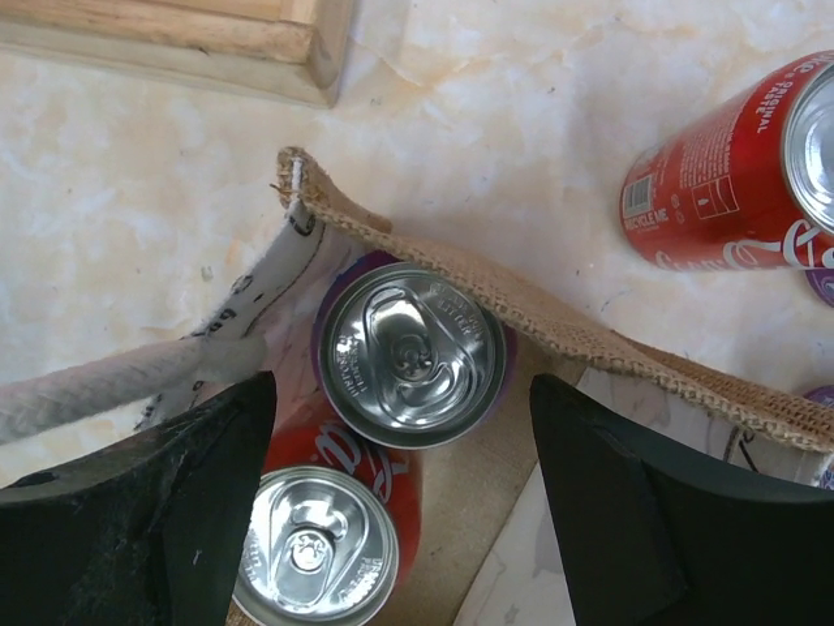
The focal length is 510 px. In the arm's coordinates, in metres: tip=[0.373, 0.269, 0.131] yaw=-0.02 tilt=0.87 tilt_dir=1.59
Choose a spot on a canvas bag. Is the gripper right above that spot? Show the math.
Canvas bag: pixel (258, 329)
Going straight down, the gripper lands at: (404, 386)
Error right in the image ≈ -0.036 m
Error up in the image ≈ 0.016 m
Image right, in the arm's axes = (cos(yaw), sin(yaw)) = (cos(-0.02), sin(-0.02)) = (1.000, -0.020)
Image up, in the arm's axes = (-sin(yaw), cos(yaw)) = (0.020, 1.000)
Move = error right × image right + error up × image up = -0.036 × (1.000, -0.020) + 0.016 × (0.020, 1.000) = (-0.036, 0.017) m
Goal = tip + move = (0.373, 0.269) + (-0.036, 0.017) = (0.337, 0.286) m
Distance to move = √((-0.036)² + 0.017²) = 0.040 m
Lined up (within 0.02 m)? 0.040 ≥ 0.02, so no
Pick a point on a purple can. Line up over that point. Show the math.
Purple can: pixel (412, 361)
Going straight down, the gripper lands at: (404, 386)
Error right in the image ≈ 0.003 m
Error up in the image ≈ 0.007 m
Image right, in the arm's axes = (cos(yaw), sin(yaw)) = (cos(-0.02), sin(-0.02)) = (1.000, -0.020)
Image up, in the arm's axes = (-sin(yaw), cos(yaw)) = (0.020, 1.000)
Move = error right × image right + error up × image up = 0.003 × (1.000, -0.020) + 0.007 × (0.020, 1.000) = (0.003, 0.007) m
Goal = tip + move = (0.373, 0.269) + (0.003, 0.007) = (0.376, 0.276) m
Distance to move = √(0.003² + 0.007²) = 0.008 m
Lined up to begin with (within 0.02 m)? 0.008 < 0.02, so yes
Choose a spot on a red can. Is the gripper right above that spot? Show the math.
Red can: pixel (314, 437)
Going straight down, the gripper lands at: (404, 386)
Error right in the image ≈ -0.029 m
Error up in the image ≈ -0.018 m
Image right, in the arm's axes = (cos(yaw), sin(yaw)) = (cos(-0.02), sin(-0.02)) = (1.000, -0.020)
Image up, in the arm's axes = (-sin(yaw), cos(yaw)) = (0.020, 1.000)
Move = error right × image right + error up × image up = -0.029 × (1.000, -0.020) + (-0.018) × (0.020, 1.000) = (-0.029, -0.017) m
Goal = tip + move = (0.373, 0.269) + (-0.029, -0.017) = (0.344, 0.252) m
Distance to move = √((-0.029)² + (-0.017)²) = 0.034 m
Lined up (within 0.02 m)? 0.034 ≥ 0.02, so no
